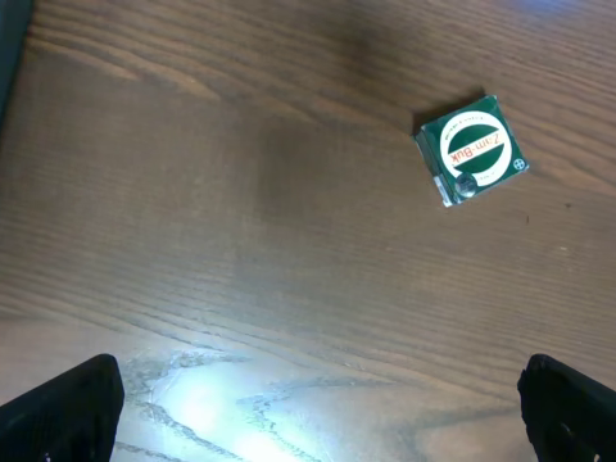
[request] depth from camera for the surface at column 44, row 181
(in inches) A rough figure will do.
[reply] 12 inches
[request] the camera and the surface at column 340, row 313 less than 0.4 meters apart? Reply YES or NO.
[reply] YES
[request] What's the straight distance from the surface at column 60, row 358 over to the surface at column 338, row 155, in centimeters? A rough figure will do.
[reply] 25 centimeters
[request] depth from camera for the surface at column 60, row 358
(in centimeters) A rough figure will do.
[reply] 29 centimeters
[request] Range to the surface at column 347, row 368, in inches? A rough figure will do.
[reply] 12 inches
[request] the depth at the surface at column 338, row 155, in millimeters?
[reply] 318 millimeters
